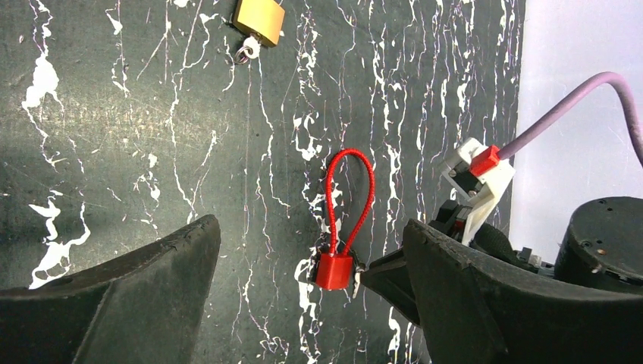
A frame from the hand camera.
Prompt: The brass padlock is on the left or the right of the end effector?
Response: left

Prompt: how far in front of the tool tip is the brass padlock, along the approach
A rough figure will do.
Response: 7 inches

